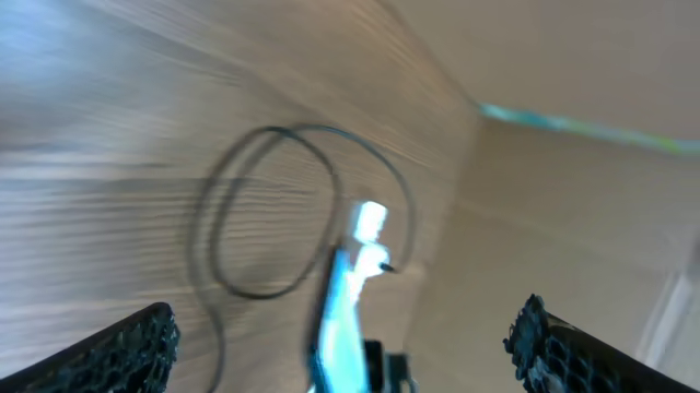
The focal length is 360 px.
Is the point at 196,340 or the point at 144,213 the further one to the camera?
the point at 196,340

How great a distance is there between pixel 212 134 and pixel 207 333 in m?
0.22

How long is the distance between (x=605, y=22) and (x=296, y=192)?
37.7cm

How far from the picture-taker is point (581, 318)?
0.69 meters

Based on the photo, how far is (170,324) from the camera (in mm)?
94

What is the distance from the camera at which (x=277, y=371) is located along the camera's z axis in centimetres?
51.3

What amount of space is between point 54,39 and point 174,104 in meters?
0.08

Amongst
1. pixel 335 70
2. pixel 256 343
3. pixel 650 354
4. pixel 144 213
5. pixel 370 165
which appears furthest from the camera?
pixel 650 354

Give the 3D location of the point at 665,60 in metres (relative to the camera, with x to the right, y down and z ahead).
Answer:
(0.351, -0.153, 0.393)

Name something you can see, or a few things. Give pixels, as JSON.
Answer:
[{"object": "blurred phone", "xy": [336, 317]}]

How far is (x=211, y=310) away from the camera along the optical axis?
0.39 m

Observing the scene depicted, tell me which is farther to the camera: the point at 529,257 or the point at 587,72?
the point at 529,257

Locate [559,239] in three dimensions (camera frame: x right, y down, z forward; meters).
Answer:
(0.427, 0.088, 0.725)

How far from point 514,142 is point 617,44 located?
41.0 centimetres

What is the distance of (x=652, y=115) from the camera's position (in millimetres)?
541

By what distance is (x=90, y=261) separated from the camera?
27.5 cm

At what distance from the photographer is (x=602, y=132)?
69.7 centimetres

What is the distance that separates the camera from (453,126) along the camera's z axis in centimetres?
72.5
